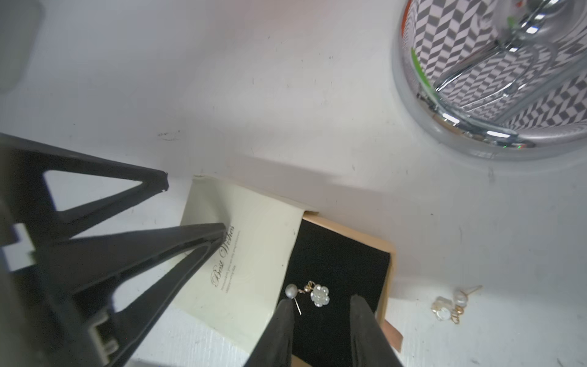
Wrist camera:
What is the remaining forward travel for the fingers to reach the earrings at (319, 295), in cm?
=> 2.0 centimeters
